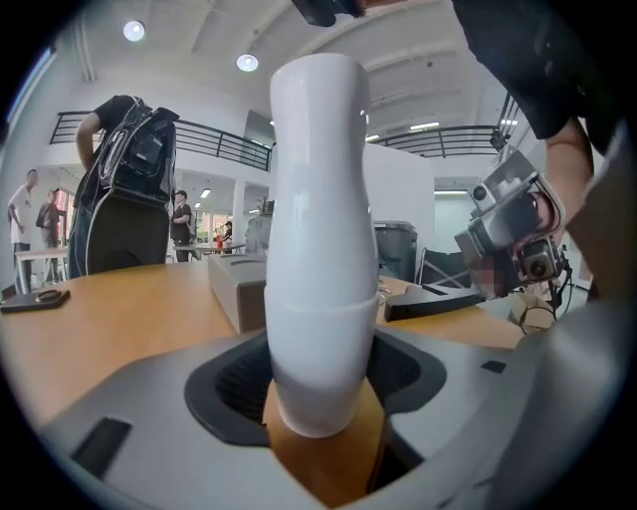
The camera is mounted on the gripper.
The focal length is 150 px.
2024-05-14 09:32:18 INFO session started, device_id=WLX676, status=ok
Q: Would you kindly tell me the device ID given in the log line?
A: WLX676
Q: Is it more than 20 ft from the camera to pixel (444,183)? Write 1 for yes and 0 for no.
A: 0
Q: Distance from camera to the bottle seen at (321,248): does it exceed 0.4 ft? Write 1 for yes and 0 for no.
A: 0
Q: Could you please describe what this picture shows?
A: A fisheye view from a gripper shows a smooth white bottle-like object upright at a wooden table, with several people standing in a bright, high-ceilinged room behind it.
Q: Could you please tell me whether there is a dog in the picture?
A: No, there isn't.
